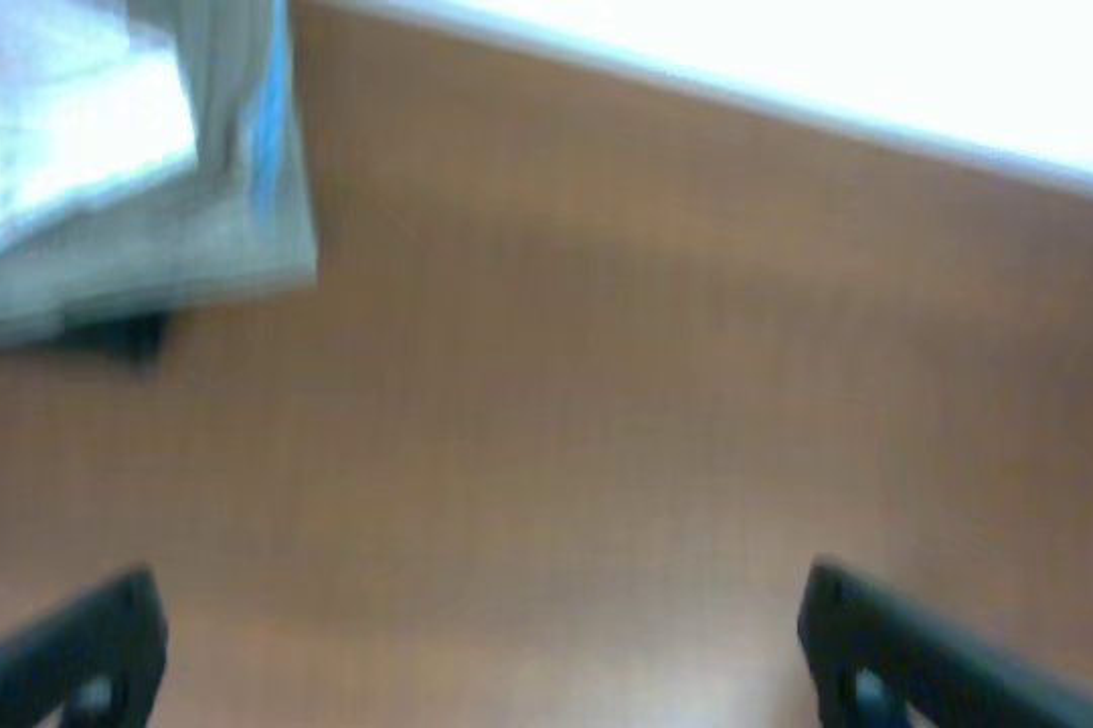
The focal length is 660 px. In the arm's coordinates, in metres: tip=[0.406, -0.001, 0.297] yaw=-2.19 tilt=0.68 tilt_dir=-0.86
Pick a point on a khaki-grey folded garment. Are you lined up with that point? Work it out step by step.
Khaki-grey folded garment: at (223, 231)
Going straight down, the gripper lands at: (387, 524)
Gap right in the picture: about -0.099 m
Gap up in the picture: about 0.161 m
Picture right, in the arm's axes = (cos(yaw), sin(yaw)) = (cos(-2.19), sin(-2.19)) = (-0.580, -0.814)
Picture up, in the arm's axes = (-sin(yaw), cos(yaw)) = (0.814, -0.580)
Move = gap right * picture right + gap up * picture up = -0.099 * (-0.580, -0.814) + 0.161 * (0.814, -0.580) = (0.188, -0.013) m
Goal = tip + move = (0.406, -0.001) + (0.188, -0.013) = (0.594, -0.014) m
Distance to move = sqrt(0.188^2 + (-0.013)^2) = 0.188 m
Lined up (within 0.02 m)? 0.188 >= 0.02, so no
